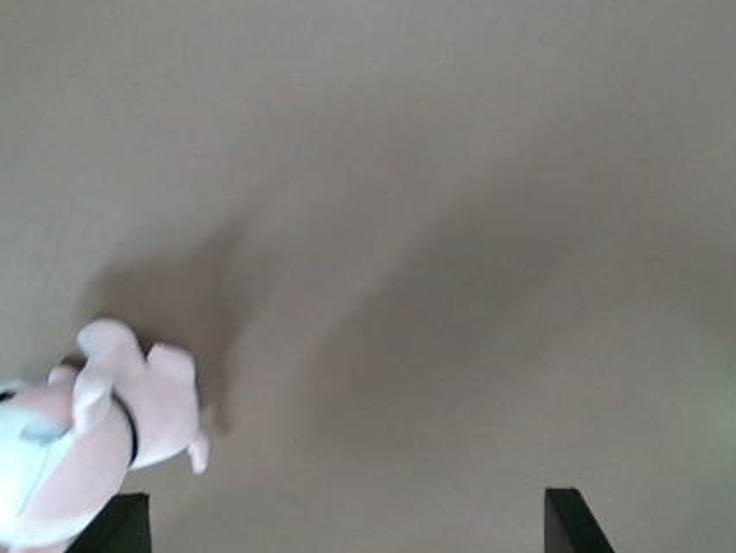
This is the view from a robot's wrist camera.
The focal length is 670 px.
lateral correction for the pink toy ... left
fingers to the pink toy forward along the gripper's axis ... 0.223m
